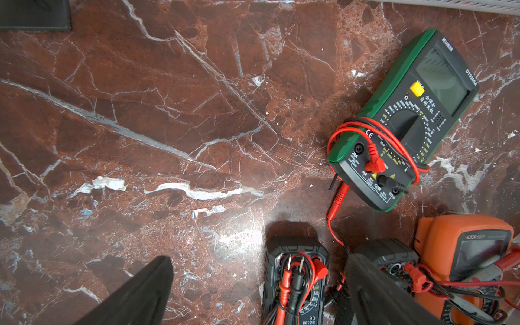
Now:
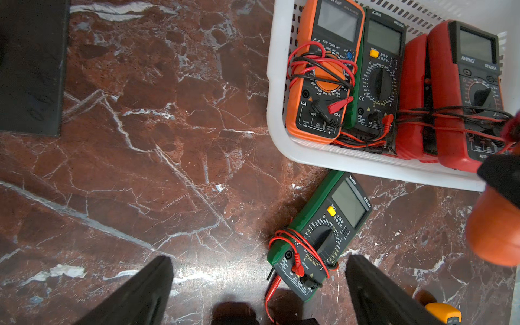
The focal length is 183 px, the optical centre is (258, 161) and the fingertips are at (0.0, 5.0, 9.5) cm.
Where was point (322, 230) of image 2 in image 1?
[403, 118]
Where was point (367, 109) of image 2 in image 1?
out of view
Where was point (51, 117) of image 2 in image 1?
[58, 5]
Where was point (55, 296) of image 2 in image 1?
[102, 209]
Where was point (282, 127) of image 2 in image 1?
out of view
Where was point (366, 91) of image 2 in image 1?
out of view
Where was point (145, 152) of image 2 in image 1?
[164, 41]
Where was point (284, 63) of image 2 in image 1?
out of view
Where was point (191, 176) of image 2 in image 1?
[221, 68]
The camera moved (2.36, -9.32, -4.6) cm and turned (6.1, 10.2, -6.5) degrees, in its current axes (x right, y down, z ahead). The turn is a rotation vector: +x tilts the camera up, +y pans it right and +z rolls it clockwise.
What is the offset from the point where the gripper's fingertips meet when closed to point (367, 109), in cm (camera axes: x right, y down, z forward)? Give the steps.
Same point in image 1: out of view, so can't triangulate
Depth by eye ≈ 26.0 cm
Right of the camera ≈ 15.6 cm
Down from the camera ≈ -7.0 cm
Offset = (right, down, depth) - fingertips = (15.6, -7.0, 26.0) - (0.0, 5.0, 9.5) = (15.6, -12.0, 16.5) cm
Between the fingers? no
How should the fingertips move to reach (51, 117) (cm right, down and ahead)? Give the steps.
Same point in image 1: (58, 5)
Lens distortion: small
Without the rotation = (58, 5) rotated by (-6.1, -10.2, 6.5) degrees = (19, -20)
Disparity in y = -20 - 117 = -137 px
Pixels from centre = -20 - 161 = -181 px
Depth = (focal length × move down - pixels from centre × move ahead) / disparity = (183 × (-9.32) - (-181) × (-4.6)) / (-137) = (-1705.56 - 832.6) / (-137) = -2538.16 / (-137) = 18.5 cm
Right of the camera ≈ -21.0 cm
Down from the camera ≈ -4.2 cm
Offset = (right, down, depth) - fingertips = (-21.0, -4.2, 18.5) - (0.0, 5.0, 9.5) = (-21.0, -9.2, 9.0) cm
Between the fingers? no
